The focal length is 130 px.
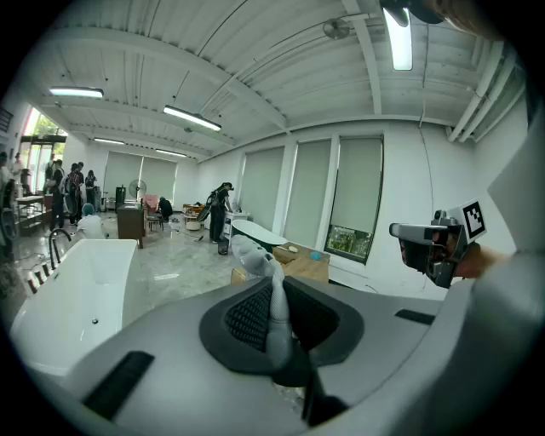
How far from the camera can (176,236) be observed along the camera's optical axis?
279.5cm

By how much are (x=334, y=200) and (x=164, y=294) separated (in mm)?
2792

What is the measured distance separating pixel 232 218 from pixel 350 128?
301.1 centimetres

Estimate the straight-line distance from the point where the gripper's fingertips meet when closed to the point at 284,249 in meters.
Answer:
1.777

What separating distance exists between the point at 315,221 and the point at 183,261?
243.6cm

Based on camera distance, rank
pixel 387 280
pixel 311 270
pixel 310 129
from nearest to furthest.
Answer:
1. pixel 311 270
2. pixel 387 280
3. pixel 310 129

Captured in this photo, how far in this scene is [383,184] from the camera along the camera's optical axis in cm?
158.1

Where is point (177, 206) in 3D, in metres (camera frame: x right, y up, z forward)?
(-4.133, 0.333, 4.767)

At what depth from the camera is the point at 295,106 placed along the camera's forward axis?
1876 millimetres

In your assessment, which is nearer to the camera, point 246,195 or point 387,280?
point 387,280

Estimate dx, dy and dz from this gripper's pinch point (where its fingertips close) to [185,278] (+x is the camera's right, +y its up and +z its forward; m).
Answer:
(-1.225, -0.837, 1.342)

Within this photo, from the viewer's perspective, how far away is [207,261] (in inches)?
80.35

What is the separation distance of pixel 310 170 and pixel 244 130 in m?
2.043

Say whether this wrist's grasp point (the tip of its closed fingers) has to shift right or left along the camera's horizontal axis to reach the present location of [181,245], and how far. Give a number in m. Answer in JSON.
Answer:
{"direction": "left", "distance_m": 2.001}

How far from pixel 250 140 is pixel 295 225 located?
246.7 centimetres

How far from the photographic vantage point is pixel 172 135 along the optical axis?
3044 mm

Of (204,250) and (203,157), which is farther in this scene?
(203,157)

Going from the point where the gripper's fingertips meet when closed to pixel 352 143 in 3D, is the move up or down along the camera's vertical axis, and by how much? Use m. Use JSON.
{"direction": "up", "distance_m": 1.323}

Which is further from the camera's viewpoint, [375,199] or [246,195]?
[246,195]

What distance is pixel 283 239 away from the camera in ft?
7.811

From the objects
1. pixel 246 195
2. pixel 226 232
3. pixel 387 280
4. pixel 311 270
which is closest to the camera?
pixel 311 270

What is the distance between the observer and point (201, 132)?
258.3cm

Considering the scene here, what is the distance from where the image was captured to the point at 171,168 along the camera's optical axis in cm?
449.6

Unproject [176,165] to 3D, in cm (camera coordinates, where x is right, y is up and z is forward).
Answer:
(-421.4, 211.5, 460.8)

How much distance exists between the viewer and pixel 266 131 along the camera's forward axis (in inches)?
108.36

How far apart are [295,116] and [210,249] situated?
3.252 m

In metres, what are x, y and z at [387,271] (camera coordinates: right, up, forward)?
(1.692, -0.855, 1.462)
